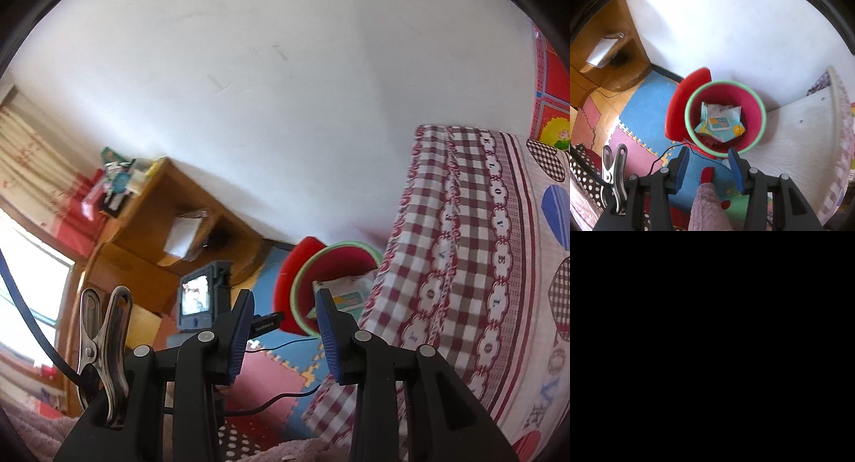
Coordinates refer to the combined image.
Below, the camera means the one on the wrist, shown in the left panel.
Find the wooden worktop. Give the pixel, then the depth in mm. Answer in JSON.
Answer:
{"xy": [150, 220], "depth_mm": 1052}

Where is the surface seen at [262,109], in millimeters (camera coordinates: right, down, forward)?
(-44, -239, 356)

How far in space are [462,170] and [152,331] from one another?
2158 millimetres

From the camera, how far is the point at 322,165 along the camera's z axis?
0.448m

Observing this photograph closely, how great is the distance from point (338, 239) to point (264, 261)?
1.993ft

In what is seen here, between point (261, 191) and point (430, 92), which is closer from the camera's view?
point (430, 92)

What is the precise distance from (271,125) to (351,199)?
26.3 centimetres

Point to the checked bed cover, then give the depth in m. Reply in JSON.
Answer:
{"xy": [463, 266], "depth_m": 0.146}

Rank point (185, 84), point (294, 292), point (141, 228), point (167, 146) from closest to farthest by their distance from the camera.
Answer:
point (185, 84)
point (294, 292)
point (167, 146)
point (141, 228)

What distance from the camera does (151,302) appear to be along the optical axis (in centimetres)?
142.1

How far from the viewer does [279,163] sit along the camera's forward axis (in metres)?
0.507

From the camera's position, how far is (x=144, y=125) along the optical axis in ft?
1.770

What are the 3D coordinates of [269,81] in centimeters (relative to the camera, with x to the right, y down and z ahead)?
(-2.7, -25.2, 28.7)

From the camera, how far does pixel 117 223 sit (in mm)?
813

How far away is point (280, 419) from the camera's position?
794mm

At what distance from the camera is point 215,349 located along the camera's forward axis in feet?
0.238

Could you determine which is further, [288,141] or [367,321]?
[288,141]

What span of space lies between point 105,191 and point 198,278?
104.2cm

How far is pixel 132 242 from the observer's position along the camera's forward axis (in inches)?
38.91
